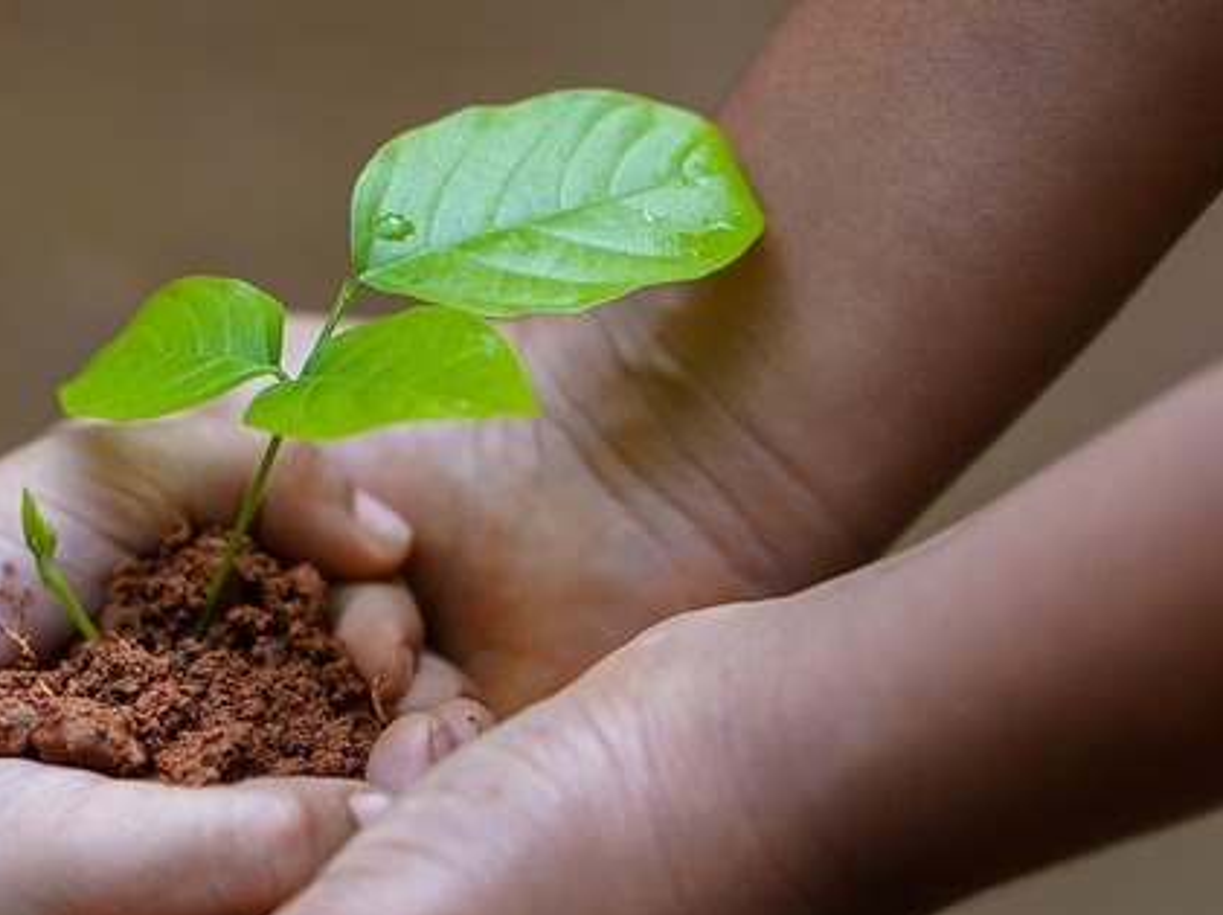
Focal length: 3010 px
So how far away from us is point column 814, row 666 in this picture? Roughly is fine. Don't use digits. forty-four centimetres
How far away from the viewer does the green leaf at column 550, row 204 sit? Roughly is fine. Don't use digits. fifty-two centimetres
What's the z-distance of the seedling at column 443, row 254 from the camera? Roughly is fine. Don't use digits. fifty-two centimetres
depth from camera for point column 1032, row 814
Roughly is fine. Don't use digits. forty-three centimetres
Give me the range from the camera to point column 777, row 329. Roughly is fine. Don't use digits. fifty-six centimetres
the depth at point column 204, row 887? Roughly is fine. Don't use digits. forty-seven centimetres
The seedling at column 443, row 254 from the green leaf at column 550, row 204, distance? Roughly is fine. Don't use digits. two centimetres
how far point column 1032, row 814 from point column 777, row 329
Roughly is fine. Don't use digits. sixteen centimetres
